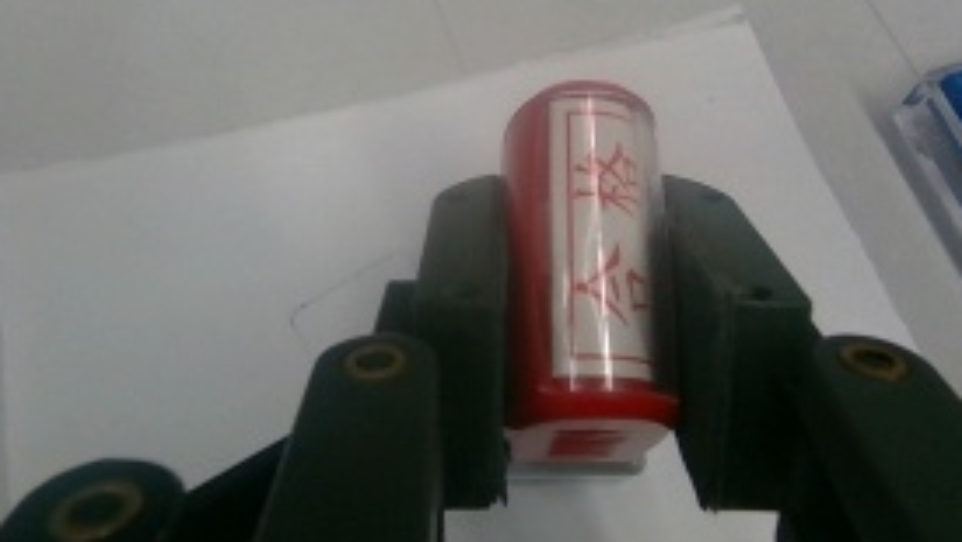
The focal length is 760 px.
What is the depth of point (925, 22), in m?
0.168
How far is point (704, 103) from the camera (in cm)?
15.2
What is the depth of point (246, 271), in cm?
13.3
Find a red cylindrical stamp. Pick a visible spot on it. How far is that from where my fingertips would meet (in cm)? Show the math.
Where the fingertips would meet: pixel (569, 242), depth ~ 11.2 cm
Red cylindrical stamp: pixel (589, 396), depth ~ 8.2 cm
Ahead = object depth - fingertip depth = 8.2 - 11.2 = -3.0 cm
Right of the fingertips ~ 0.0 cm
Down from the fingertips ~ 1.5 cm
Straight-line distance = sqrt(ahead**2 + right**2 + down**2) = sqrt((-3.0)**2 + 0.0**2 + 1.5**2) = 3.4 cm
